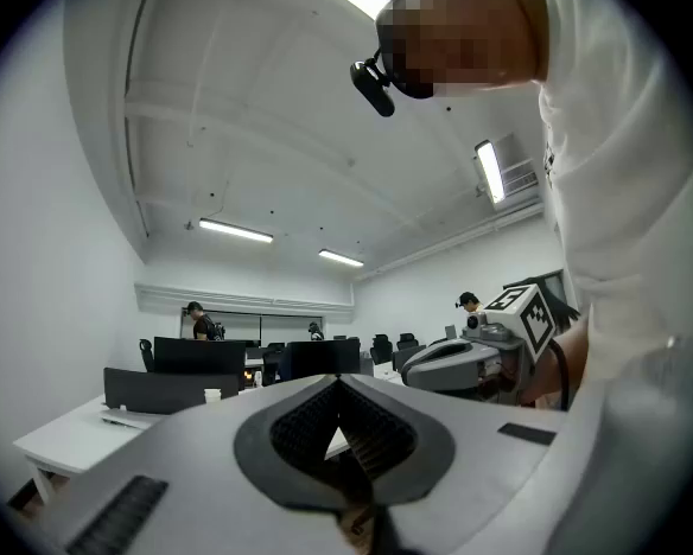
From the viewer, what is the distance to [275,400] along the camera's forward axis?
62mm

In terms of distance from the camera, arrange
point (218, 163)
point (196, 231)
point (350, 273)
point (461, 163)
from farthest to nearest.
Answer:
point (350, 273)
point (196, 231)
point (461, 163)
point (218, 163)

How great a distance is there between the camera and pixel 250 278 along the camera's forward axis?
376.8 centimetres

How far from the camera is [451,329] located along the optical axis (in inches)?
117.82

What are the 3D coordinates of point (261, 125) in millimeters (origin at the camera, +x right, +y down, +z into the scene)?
(-968, -1816, 1633)

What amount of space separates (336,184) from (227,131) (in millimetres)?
1710

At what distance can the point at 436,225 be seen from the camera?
3.799 m

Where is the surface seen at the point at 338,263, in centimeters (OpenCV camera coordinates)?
(-22.0, -39.5, 516.3)

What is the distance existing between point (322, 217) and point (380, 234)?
1.442 m

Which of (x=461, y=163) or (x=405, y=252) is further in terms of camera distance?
(x=405, y=252)

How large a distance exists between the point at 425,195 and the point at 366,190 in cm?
115.0

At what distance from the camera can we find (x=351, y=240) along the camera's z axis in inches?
167.59

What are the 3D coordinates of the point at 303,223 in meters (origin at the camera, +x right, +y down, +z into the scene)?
(-0.870, -1.104, 3.517)

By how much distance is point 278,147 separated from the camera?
6.434 feet

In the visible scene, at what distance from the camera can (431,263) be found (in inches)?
152.33

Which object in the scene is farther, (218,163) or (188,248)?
(188,248)

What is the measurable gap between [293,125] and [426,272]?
365.5cm

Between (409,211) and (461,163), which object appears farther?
(409,211)

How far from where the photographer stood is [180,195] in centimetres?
218.5

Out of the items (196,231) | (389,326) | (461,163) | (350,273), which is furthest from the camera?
(350,273)

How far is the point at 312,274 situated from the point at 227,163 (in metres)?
3.262

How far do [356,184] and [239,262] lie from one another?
3012 millimetres

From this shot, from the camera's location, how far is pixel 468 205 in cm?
318.9
